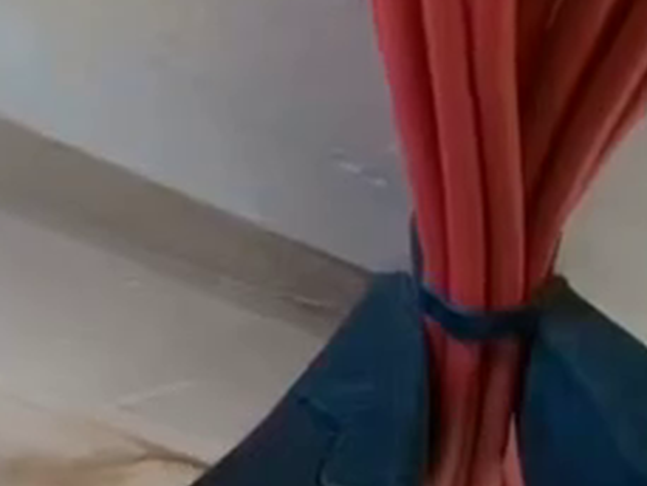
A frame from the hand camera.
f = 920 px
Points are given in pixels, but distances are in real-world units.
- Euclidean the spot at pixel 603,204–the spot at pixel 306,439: 5.0 centimeters
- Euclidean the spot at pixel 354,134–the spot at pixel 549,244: 2.3 centimeters
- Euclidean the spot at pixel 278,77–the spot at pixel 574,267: 4.2 centimeters
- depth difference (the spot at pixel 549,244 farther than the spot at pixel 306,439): 2.3 centimeters
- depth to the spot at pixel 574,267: 10.7 centimeters
